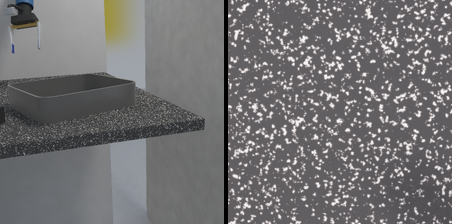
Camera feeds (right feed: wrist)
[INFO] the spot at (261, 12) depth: 28 cm
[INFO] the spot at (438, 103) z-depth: 27 cm
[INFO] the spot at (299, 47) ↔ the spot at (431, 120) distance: 10 cm
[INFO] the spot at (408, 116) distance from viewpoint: 27 cm
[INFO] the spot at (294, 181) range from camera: 29 cm
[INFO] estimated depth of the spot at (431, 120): 27 cm
